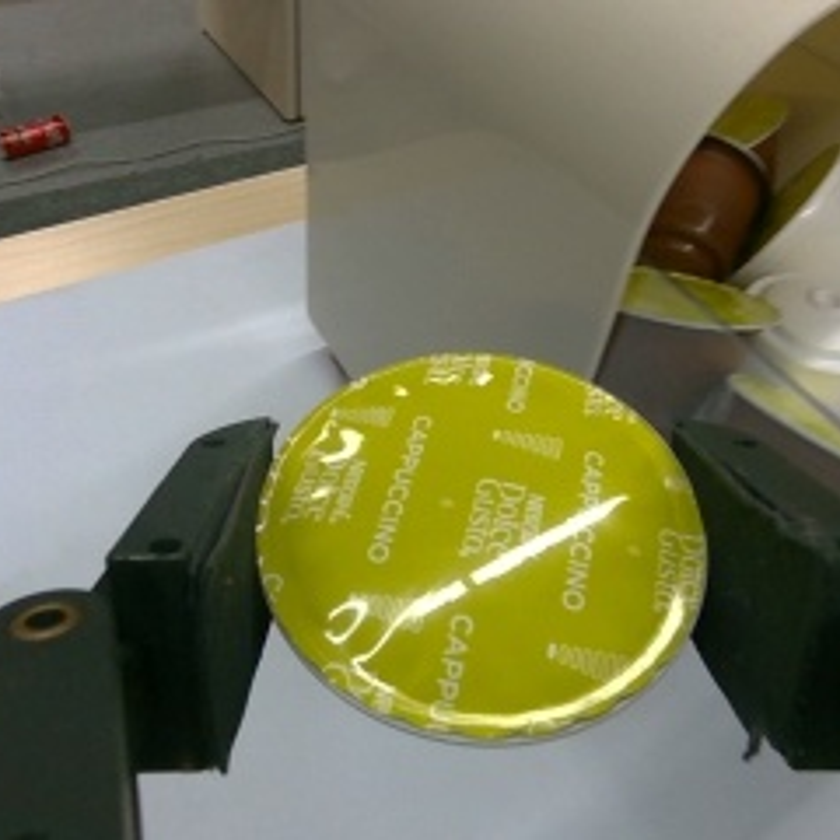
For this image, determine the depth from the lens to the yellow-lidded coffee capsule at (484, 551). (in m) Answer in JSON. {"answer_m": 0.077}
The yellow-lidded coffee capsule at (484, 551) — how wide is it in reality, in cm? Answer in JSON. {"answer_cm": 4.7}
